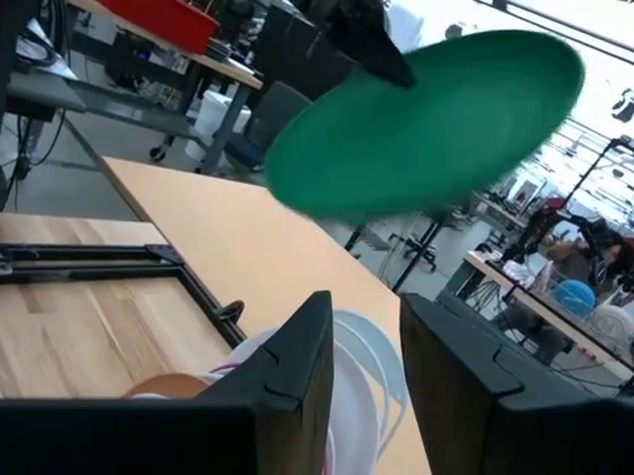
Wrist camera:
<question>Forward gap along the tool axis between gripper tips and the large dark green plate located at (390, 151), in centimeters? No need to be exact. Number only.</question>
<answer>25</answer>
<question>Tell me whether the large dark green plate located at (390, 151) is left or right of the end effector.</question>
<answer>right</answer>
